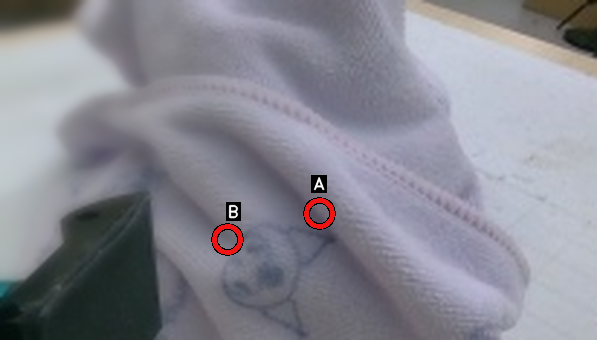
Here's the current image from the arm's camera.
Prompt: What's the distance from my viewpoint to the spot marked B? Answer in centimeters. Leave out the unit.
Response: 15.9

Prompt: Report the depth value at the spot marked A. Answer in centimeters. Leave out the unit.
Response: 15.2

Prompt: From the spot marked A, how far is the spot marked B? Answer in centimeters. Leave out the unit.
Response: 2.5

